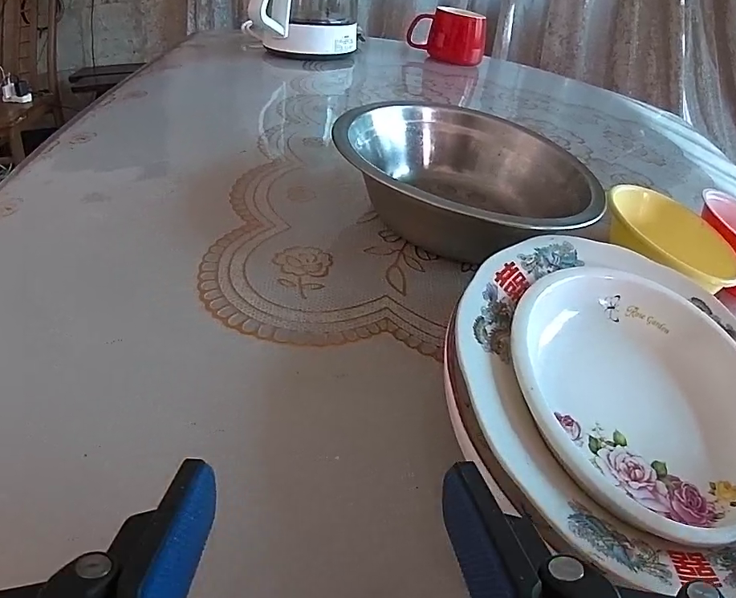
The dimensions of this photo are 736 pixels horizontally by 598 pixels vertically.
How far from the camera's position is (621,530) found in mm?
134

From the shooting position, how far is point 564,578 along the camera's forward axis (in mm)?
70

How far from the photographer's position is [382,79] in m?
0.575

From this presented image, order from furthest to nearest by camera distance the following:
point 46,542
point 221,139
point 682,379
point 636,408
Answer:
point 221,139 > point 682,379 > point 636,408 > point 46,542

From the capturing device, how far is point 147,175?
32.8 cm

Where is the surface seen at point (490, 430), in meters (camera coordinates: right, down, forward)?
(0.040, 0.041, 0.150)

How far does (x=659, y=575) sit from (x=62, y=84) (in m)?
2.357

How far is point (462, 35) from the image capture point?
2.176 ft

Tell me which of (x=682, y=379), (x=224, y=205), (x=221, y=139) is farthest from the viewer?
(x=221, y=139)

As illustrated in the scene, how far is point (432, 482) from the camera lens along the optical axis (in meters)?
0.179

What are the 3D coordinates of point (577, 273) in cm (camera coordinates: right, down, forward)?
(10.4, -1.4, 23.0)

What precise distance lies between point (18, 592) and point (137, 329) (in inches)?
6.57

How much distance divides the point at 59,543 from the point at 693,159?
822mm

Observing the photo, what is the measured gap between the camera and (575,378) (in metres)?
0.206

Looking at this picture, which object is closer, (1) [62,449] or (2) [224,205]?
(1) [62,449]

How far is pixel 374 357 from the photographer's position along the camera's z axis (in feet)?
0.732

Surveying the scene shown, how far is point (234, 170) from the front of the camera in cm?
34.2

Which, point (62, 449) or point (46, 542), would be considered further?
point (62, 449)

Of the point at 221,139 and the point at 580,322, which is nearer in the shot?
the point at 580,322

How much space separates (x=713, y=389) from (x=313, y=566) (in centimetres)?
21.7

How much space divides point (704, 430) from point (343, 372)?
0.179 meters

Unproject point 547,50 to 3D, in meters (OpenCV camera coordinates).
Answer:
(0.699, -0.957, 1.630)

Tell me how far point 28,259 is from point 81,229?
0.131ft
